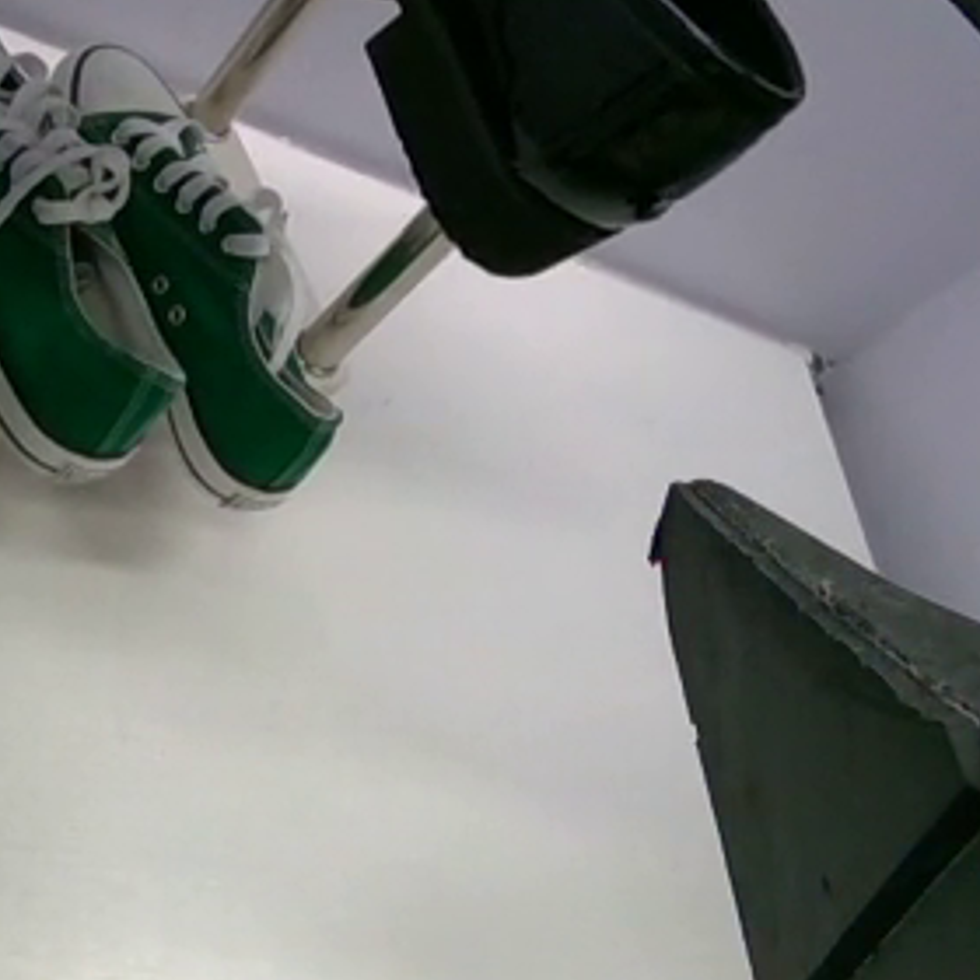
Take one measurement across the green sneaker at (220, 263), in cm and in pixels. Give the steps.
Physical size ≈ 6.9 cm
Edge pixels: (144, 289), (284, 242)
Size in the image = √((284 − 144)² + (289 − 242)²) = 148 px
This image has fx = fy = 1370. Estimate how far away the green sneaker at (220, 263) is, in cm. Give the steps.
Depth = focal length × physical size / size in the image = 1370 × 6.9 / 148 = 63.9 cm
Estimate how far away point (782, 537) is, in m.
0.121
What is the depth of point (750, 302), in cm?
110.7
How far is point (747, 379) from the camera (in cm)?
107.9
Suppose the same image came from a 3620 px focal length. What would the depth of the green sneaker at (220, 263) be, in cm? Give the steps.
Depth = focal length × physical size / size in the image = 3620 × 6.9 / 148 = 168.8 cm
